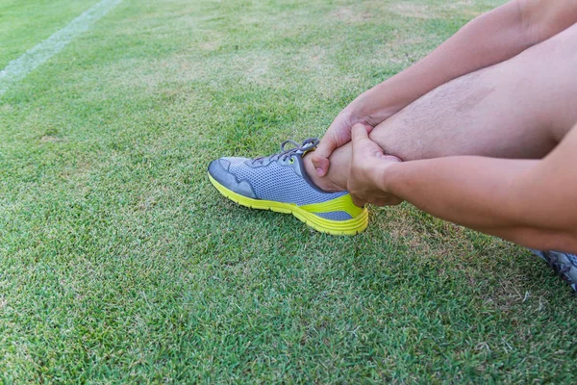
### Camera distance of the running shoe at (288,189) (cm)?
84.0

### Distance from the running shoe at (288,189) to the yellow sole at (299,213) (cm)?
4.5

### Measured from the camera, is the spot at (567,81) farther than the spot at (311,266)? (Y/N)
N.

### Kindly provide the distance between the spot at (311,266) and the spot at (220,262). Answer in cm.
13.7

### How far back from the lens is the yellow sole at (299,213) (cm)?
84.2

### I need to know if the spot at (271,261) is closer than 200 cm to the camera. (Y/N)
Y.

### From where this photo was taken, how far away is the spot at (220,262) (cm)?
76.5

### The spot at (567,81) from the spot at (271,261), distance (cm)?
45.3

